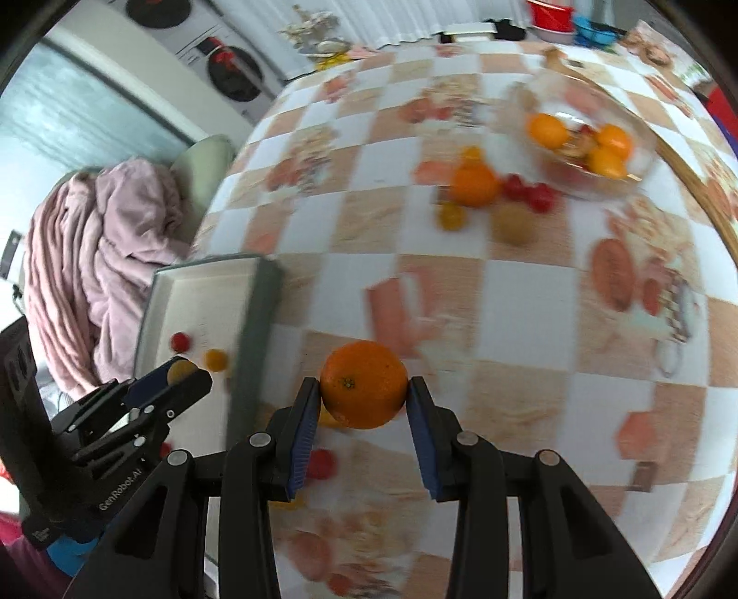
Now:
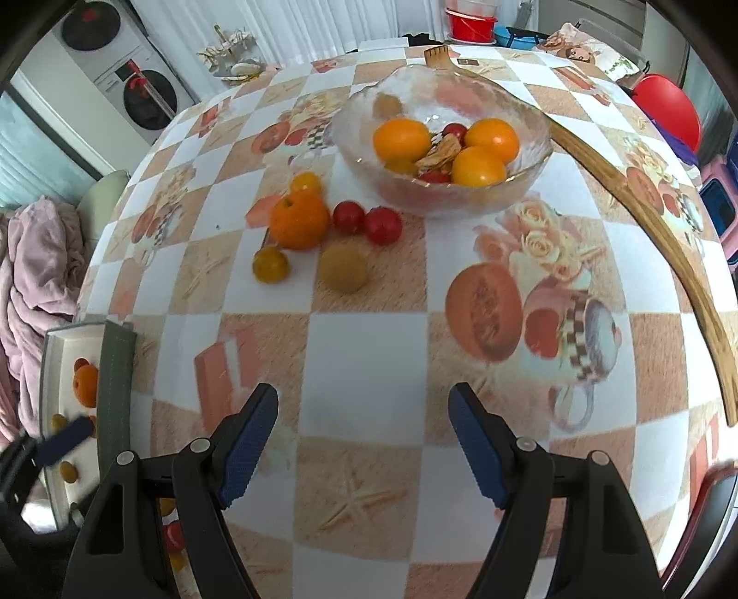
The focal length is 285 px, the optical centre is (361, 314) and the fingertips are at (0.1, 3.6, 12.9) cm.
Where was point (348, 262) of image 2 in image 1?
[520, 222]
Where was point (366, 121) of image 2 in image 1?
[518, 111]
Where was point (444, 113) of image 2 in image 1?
[571, 112]
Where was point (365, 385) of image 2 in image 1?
[530, 319]
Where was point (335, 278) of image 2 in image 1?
[507, 233]
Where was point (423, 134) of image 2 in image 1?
[561, 129]
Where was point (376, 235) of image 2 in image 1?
[538, 203]
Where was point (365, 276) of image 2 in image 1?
[530, 234]
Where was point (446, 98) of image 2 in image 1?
[572, 100]
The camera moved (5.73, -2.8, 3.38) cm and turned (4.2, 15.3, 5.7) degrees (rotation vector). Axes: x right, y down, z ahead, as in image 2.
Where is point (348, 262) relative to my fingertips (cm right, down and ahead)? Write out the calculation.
In image 1: (520, 222)
Lens distortion: too large to triangulate
Depth ≈ 13.6 cm
Right of the camera = (x − centre x) × depth ÷ focal length = (348 − 361) × 13.6 ÷ 285 = -0.6 cm
Down from the camera = (y − centre y) × depth ÷ focal length = (262 − 314) × 13.6 ÷ 285 = -2.5 cm
From the fingertips = (right, down, depth) − fingertips = (-0.6, -2.5, 13.6) − (0.1, 3.6, 12.9) = (-0.7, -6.1, 0.7) cm
Between the fingers? no
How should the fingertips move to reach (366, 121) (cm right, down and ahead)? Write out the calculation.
In image 1: (518, 111)
Lens distortion: too large to triangulate
Depth ≈ 15.4 cm
Right of the camera ≈ 0.3 cm
Down from the camera ≈ -12.6 cm
From the fingertips = (right, down, depth) − fingertips = (0.3, -12.6, 15.4) − (0.1, 3.6, 12.9) = (0.2, -16.2, 2.5) cm
Between the fingers? no
